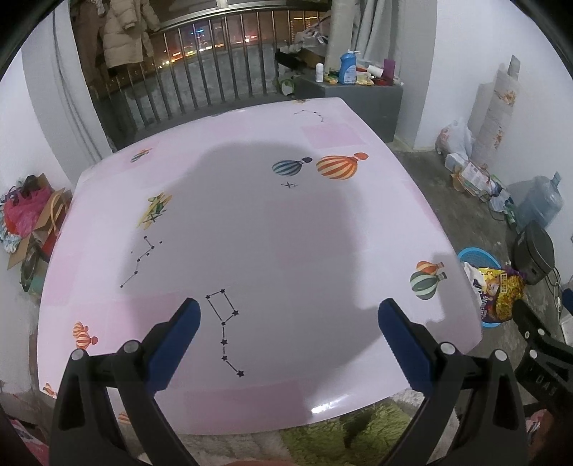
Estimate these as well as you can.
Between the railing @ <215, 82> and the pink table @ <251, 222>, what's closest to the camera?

pink table

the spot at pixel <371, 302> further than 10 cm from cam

yes

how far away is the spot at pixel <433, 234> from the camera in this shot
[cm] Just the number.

21.8

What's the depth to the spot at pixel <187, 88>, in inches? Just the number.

66.5

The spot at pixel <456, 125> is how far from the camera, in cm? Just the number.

94.9

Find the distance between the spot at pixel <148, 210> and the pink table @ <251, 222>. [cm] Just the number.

16.0

